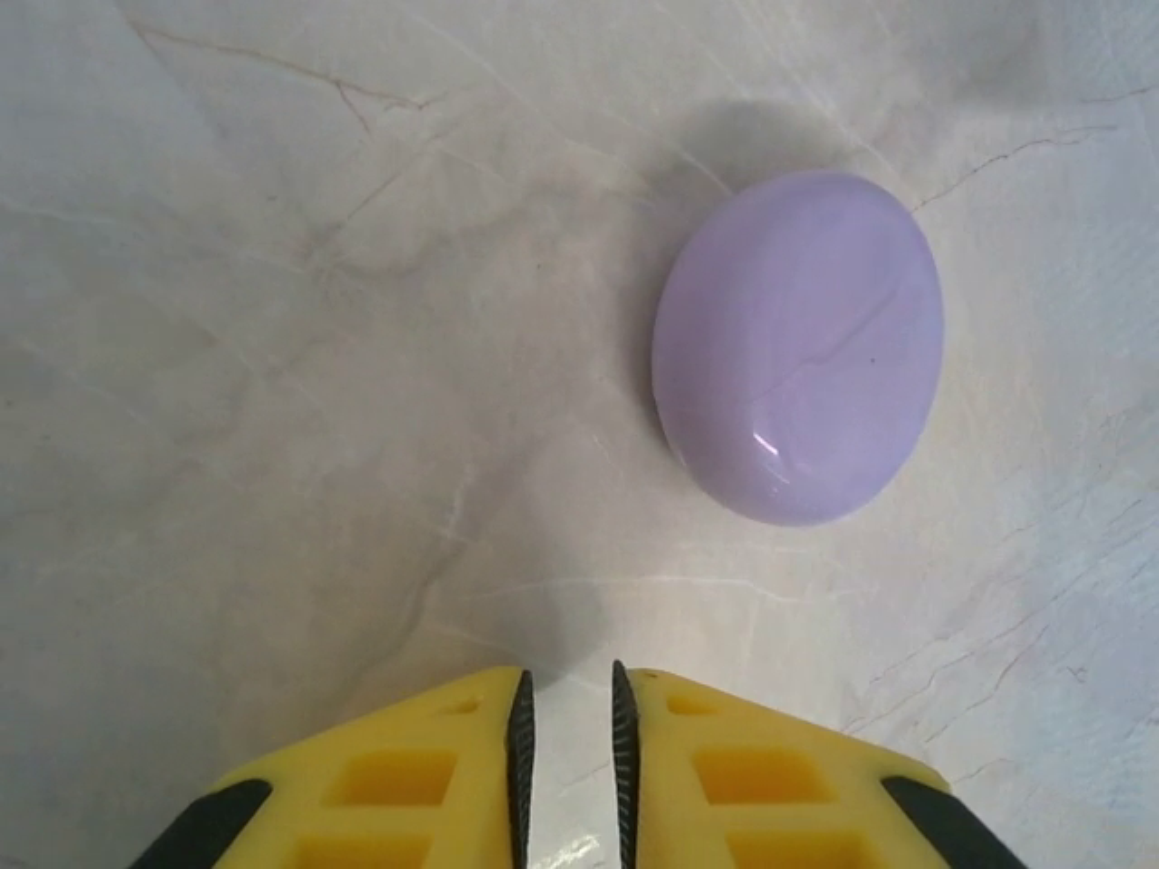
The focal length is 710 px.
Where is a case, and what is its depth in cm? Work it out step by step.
Location: (799, 346)
Opposite edges: (797, 174), (797, 524)
Apparent span = 524 - 174 = 350 px
Actual span ~ 4.6 cm
Distance from the camera = focal length * actual span / apparent span = 710 * 4.6 / 350 = 9.3 cm
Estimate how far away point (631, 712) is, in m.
0.078
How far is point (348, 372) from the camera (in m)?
0.077
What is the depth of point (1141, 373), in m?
0.204
